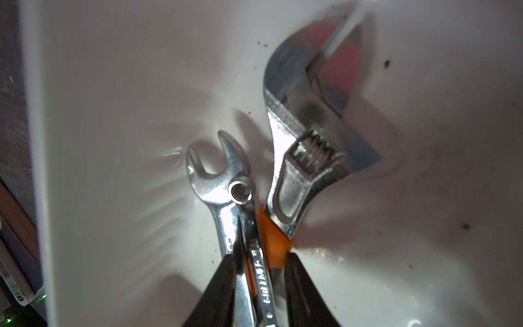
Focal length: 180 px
Are you pointing at the silver open-ended spanner seen at (224, 190) closely enough that the miss is under 20 mm? True or false?
Answer: false
How much approach distance remains between the fingertips and the silver open-ended spanner seen at (224, 190)? I need it in mm. A rough figure will do.
Answer: approx. 14 mm
